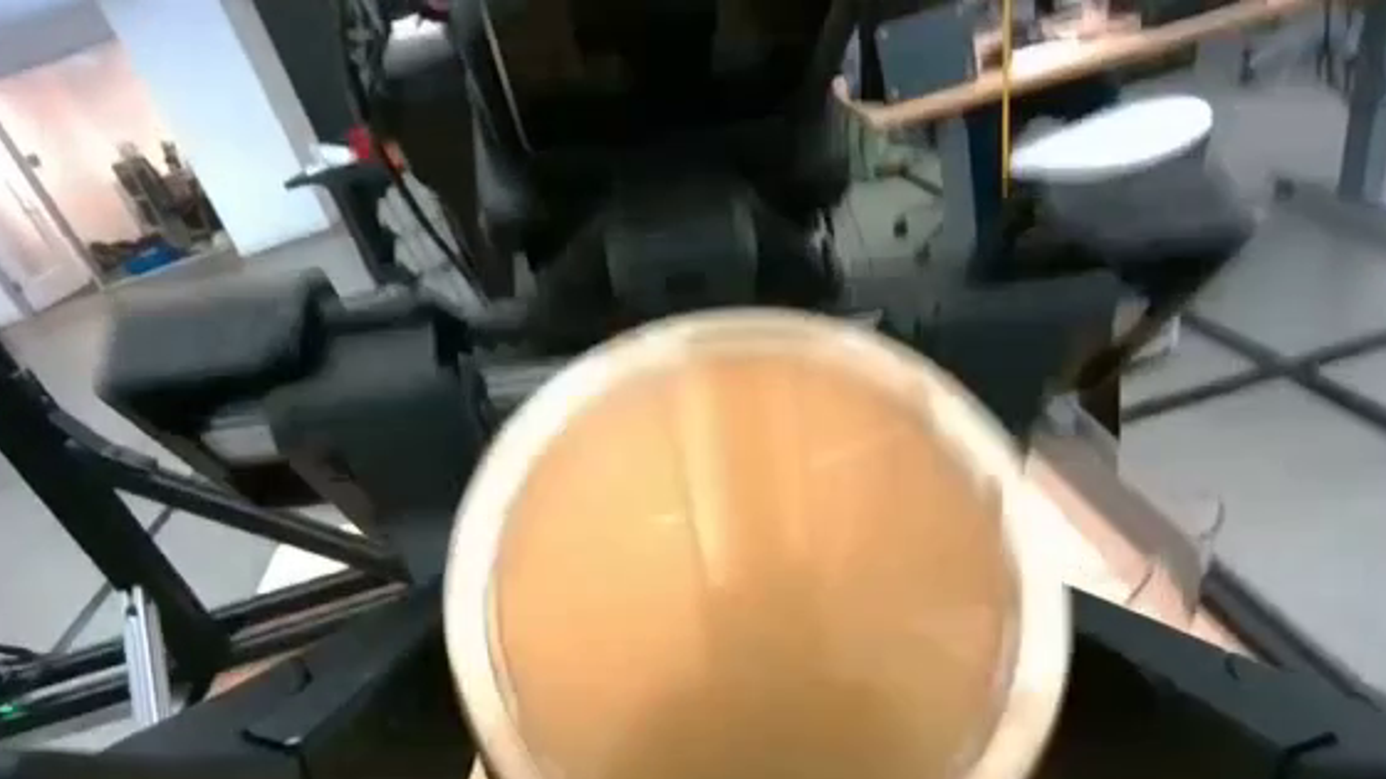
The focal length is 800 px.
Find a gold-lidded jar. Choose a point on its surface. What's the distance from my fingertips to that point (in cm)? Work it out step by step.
Where the fingertips would meet: at (727, 585), depth ≈ 10.9 cm
Gold-lidded jar: at (758, 607), depth ≈ 8.6 cm
Forward = object depth − fingertip depth = 8.6 − 10.9 = -2.3 cm
Right of the fingertips ≈ 0.1 cm
Down from the fingertips ≈ -0.2 cm
Distance = √(forward² + right² + down²) = √((-2.3)² + 0.1² + (-0.2)²) = 2.3 cm
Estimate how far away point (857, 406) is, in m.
0.084
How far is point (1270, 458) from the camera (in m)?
1.678
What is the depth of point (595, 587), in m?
0.084
